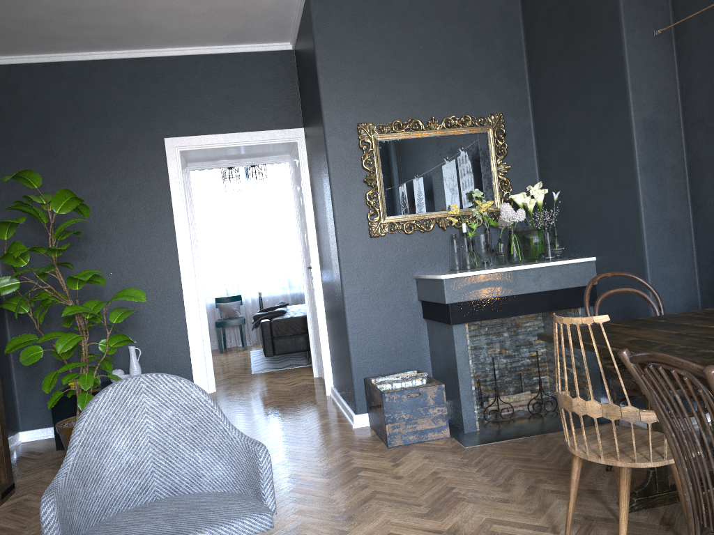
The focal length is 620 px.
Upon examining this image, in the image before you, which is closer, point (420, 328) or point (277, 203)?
point (420, 328)

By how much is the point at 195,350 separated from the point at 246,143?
176cm

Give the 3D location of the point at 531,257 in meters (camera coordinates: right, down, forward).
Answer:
(1.16, -0.13, 4.12)

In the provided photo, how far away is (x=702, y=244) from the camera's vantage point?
3.33 m

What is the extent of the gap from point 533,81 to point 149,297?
337 centimetres

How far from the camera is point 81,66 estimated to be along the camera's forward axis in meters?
4.92

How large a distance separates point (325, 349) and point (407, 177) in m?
1.77

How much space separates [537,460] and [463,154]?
212cm

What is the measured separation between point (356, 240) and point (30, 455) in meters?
2.77

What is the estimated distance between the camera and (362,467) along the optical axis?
3333 millimetres

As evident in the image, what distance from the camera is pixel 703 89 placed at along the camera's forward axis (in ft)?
10.5

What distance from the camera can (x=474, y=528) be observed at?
2.46 m

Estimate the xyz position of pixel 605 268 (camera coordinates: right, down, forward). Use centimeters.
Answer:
(150, -5, 372)

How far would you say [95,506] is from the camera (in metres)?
1.89

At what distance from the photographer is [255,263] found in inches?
397

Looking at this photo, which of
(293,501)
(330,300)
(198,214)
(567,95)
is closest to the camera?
(293,501)

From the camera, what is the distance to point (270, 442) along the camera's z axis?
4.02 metres

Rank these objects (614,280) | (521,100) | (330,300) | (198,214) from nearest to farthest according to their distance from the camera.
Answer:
(614,280), (521,100), (330,300), (198,214)

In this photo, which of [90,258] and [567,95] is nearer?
[567,95]

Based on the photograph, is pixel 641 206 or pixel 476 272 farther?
pixel 476 272

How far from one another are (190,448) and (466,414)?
6.84 ft

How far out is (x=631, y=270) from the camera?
137 inches

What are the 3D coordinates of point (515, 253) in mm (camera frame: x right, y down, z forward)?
(1032, -153, 4023)
